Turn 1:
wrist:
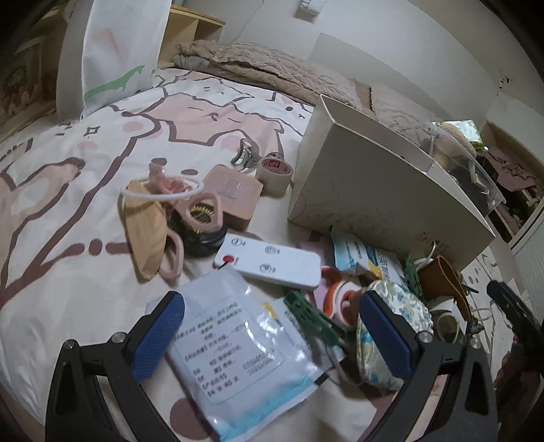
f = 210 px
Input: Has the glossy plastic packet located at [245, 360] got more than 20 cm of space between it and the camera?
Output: Nope
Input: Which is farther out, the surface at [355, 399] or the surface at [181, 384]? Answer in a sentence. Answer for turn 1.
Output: I think the surface at [355, 399].
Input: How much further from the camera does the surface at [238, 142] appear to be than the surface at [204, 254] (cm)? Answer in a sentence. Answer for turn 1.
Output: The surface at [238, 142] is 16.2 cm farther back.
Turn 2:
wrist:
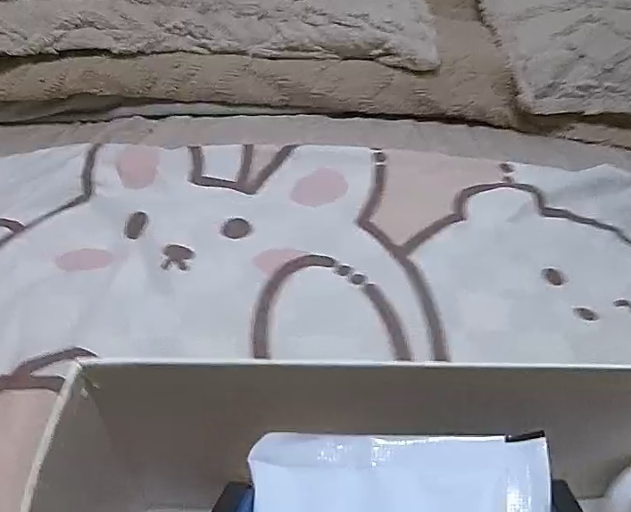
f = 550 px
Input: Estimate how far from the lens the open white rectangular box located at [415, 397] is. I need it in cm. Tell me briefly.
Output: About 20.4 cm.
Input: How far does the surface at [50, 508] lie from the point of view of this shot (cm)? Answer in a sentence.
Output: I'd say 15.6 cm.
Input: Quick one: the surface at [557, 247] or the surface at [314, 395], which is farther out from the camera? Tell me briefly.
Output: the surface at [557, 247]
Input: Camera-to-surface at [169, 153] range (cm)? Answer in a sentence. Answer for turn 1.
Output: The surface at [169, 153] sits about 23.9 cm away.
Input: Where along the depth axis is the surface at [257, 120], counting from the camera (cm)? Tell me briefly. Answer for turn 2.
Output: Depth: 60.1 cm.
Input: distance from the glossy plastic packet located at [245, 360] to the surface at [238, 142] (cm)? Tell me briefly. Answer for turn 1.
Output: Roughly 31.4 cm in a straight line.
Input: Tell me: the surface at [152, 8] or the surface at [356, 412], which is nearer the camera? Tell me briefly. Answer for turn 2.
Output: The surface at [356, 412], by the look of it.
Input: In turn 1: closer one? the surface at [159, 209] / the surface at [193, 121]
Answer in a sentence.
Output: The surface at [159, 209] is the nearer one.
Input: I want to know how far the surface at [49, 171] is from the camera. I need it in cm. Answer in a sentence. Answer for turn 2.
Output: The surface at [49, 171] sits about 48.8 cm away.
